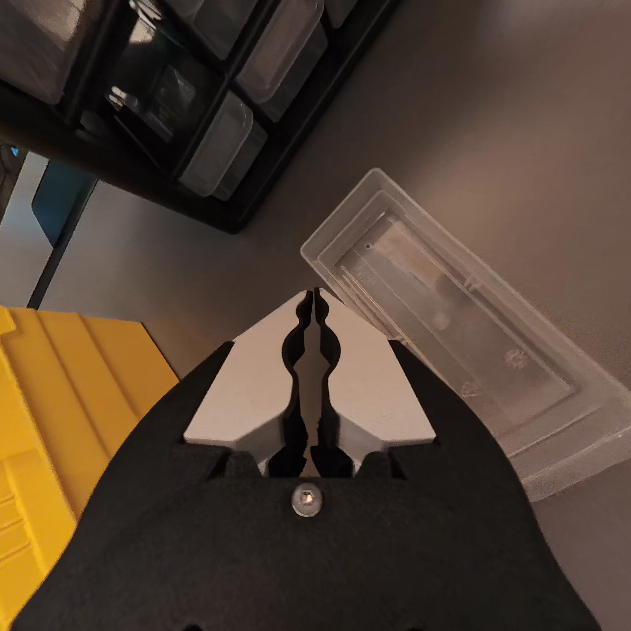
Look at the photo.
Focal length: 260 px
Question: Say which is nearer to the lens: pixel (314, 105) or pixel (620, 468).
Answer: pixel (620, 468)

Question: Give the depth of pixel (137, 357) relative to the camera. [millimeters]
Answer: 221 millimeters

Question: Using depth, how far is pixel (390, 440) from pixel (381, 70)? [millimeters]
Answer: 211 millimeters

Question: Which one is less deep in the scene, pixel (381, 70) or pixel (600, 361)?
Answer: pixel (600, 361)

